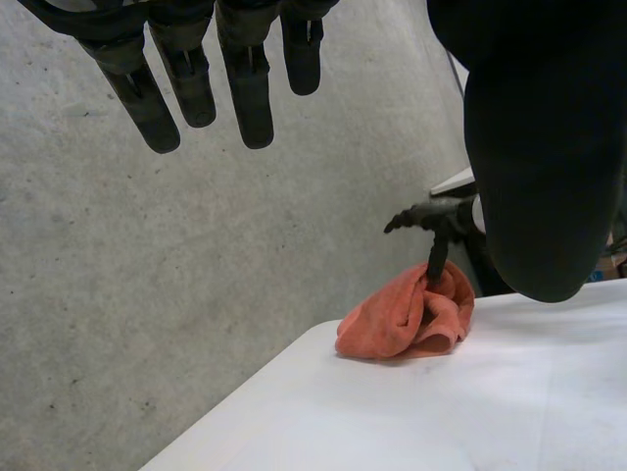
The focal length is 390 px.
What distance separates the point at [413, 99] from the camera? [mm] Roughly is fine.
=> 1842 mm
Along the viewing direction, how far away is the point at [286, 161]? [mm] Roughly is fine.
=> 1026 mm
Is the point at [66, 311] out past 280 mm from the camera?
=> yep
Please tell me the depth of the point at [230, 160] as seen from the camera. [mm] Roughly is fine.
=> 877 mm
